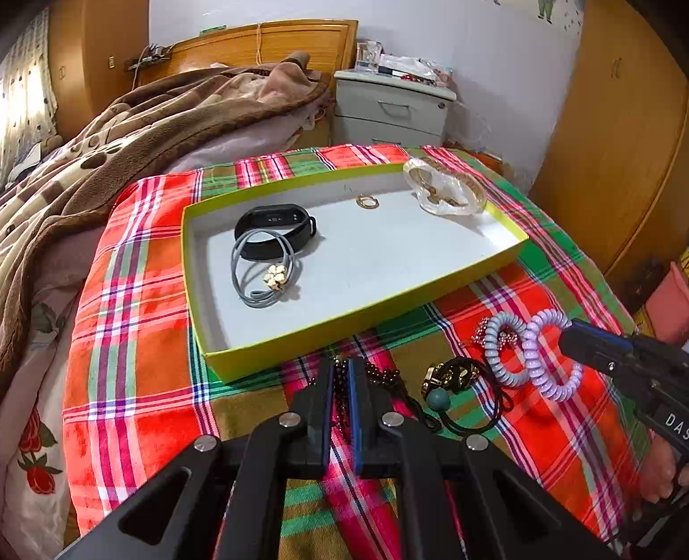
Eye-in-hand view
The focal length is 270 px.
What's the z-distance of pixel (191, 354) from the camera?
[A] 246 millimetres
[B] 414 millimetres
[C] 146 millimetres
C
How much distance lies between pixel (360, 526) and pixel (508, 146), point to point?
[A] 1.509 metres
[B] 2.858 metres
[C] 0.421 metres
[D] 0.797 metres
A
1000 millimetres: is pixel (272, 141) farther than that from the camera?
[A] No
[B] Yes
A
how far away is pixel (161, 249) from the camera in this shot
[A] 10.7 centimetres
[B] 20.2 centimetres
B
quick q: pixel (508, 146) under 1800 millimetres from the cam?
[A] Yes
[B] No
A
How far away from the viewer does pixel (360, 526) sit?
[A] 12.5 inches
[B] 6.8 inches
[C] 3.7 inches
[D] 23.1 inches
C
